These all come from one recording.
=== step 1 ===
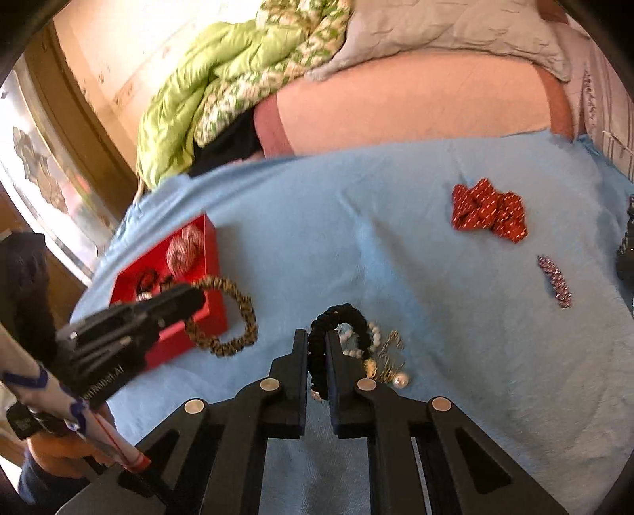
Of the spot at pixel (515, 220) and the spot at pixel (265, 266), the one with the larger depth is the spot at pixel (265, 266).
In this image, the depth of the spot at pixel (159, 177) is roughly 0.60 m.
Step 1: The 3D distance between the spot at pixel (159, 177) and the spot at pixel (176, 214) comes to 0.23 m.
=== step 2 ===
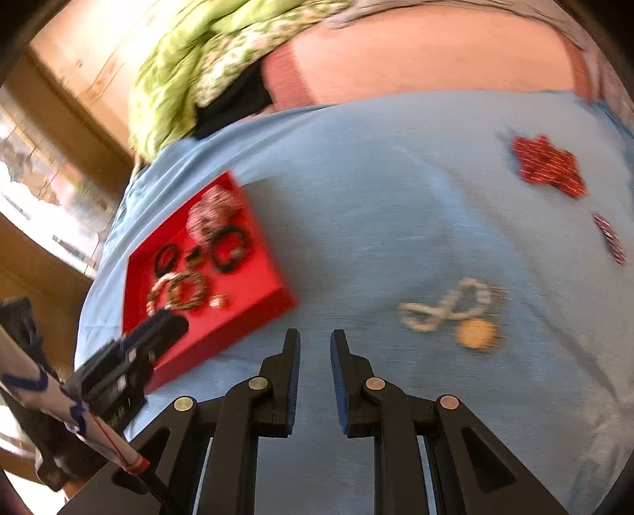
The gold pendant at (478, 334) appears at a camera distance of 0.14 m.
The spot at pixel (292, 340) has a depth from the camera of 0.11 m.
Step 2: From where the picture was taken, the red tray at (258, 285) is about 0.24 m away.
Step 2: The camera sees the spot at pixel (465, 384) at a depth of 0.13 m.
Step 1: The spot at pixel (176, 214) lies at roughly 0.51 m from the camera.
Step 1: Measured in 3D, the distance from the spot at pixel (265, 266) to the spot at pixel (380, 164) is 0.25 m.
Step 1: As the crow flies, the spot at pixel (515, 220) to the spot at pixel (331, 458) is 0.27 m.
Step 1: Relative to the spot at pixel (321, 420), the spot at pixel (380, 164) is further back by 0.20 m.
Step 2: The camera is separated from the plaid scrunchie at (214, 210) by 0.28 m.
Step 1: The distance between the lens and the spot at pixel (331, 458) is 0.14 m.
